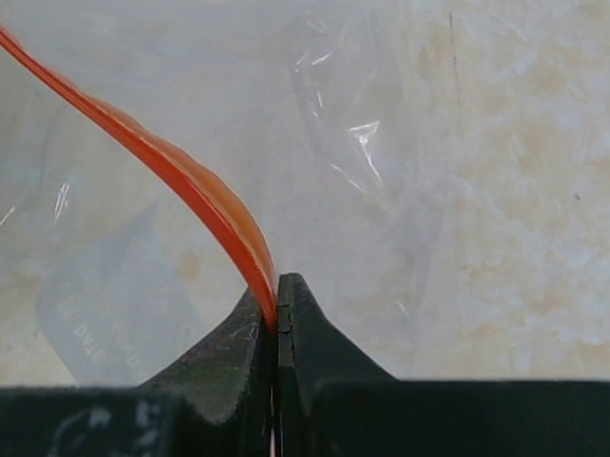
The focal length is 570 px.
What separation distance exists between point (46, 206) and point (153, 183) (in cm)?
5.8

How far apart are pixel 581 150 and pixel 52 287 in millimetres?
355

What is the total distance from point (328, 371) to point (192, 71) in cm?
27.9

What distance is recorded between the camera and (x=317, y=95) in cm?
35.0

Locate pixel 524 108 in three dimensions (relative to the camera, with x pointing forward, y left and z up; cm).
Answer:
(39.0, -15.1, 8.3)

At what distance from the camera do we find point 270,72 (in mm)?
343

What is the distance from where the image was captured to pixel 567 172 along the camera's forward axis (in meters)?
0.39

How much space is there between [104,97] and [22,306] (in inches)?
4.83

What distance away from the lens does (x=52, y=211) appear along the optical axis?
0.30 m

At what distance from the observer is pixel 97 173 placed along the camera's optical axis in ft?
1.02

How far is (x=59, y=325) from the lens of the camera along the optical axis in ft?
0.98

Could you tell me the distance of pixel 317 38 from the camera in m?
0.35

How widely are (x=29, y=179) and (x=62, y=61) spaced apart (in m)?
0.07

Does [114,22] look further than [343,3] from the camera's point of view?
No

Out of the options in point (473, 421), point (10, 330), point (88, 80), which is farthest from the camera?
point (88, 80)

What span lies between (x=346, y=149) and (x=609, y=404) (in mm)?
322

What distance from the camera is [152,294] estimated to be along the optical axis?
312 millimetres

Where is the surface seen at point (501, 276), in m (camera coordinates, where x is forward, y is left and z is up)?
(0.371, -0.127, -0.031)

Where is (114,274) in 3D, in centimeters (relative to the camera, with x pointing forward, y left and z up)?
(30.8, 10.4, -2.5)

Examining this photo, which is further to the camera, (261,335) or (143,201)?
(143,201)

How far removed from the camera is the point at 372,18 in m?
0.37

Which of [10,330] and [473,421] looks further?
[10,330]

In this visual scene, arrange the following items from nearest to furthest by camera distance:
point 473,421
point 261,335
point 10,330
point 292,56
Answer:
point 473,421
point 261,335
point 10,330
point 292,56
